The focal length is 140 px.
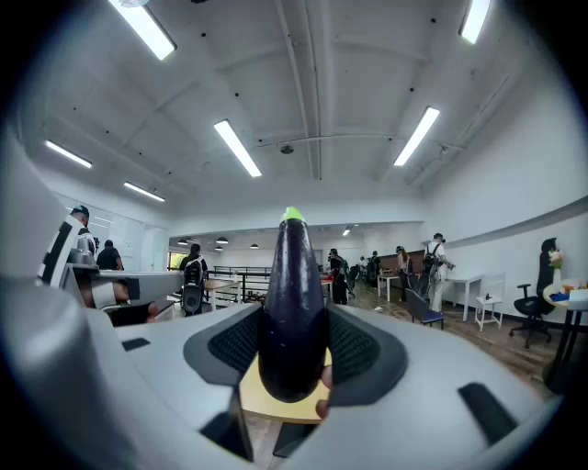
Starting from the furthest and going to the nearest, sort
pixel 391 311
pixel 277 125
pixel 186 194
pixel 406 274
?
pixel 186 194
pixel 406 274
pixel 391 311
pixel 277 125

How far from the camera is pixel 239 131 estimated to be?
223.7 cm

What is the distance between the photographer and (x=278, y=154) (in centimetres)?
292.6

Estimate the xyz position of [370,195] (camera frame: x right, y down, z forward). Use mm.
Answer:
(1985, -1052, 3340)

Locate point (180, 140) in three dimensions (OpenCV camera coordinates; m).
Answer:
(-2.526, -2.085, 2.166)

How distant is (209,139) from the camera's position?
2331 mm

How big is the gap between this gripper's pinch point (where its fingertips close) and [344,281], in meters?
4.046

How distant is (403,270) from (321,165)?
12.190 ft

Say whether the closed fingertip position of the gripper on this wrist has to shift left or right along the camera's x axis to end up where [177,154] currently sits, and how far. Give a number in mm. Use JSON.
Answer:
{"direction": "left", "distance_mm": 2904}

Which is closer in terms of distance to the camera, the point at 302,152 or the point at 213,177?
the point at 302,152

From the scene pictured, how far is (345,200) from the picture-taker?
342.6cm

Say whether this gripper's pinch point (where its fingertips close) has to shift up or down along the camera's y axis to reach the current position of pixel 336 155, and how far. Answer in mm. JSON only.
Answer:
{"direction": "up", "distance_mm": 1911}

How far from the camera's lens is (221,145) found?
2.529 meters

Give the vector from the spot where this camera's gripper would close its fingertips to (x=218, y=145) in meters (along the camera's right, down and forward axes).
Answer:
(-1.697, -2.043, 2.404)

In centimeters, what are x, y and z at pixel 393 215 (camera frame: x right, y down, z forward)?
(252.4, -52.7, 312.7)

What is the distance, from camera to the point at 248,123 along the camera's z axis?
207.9 cm

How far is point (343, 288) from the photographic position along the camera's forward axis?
3676 mm

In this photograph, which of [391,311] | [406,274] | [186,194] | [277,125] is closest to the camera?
[277,125]

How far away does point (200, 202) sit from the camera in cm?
425.8

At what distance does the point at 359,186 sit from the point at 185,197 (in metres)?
6.109

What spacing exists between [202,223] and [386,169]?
5.608 m

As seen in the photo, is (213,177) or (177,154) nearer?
(177,154)

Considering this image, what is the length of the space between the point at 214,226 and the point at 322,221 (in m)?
3.253

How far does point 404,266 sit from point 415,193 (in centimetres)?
213.3

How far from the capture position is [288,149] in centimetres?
186.8

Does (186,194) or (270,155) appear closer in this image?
(270,155)

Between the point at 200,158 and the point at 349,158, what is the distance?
144.12 inches
